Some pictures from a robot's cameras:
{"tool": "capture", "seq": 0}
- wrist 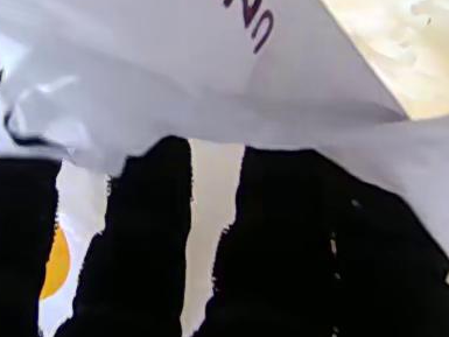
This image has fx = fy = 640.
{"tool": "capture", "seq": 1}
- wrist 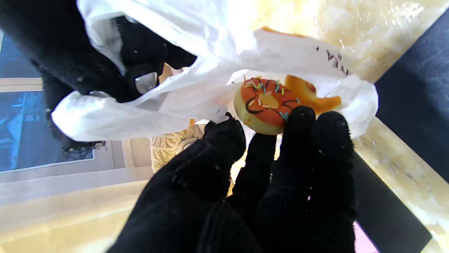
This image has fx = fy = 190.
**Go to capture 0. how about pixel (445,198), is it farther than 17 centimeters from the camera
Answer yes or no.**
No.

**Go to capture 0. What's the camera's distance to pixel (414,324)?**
Roughly 11.6 centimeters.

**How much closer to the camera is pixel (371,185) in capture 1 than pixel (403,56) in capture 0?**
8.9 centimeters.

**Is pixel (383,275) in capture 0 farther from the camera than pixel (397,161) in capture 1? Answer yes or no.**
No.

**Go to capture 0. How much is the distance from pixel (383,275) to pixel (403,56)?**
Roughly 19.2 centimeters.

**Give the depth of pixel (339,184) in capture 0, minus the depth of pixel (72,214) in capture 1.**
-24.2 centimeters.

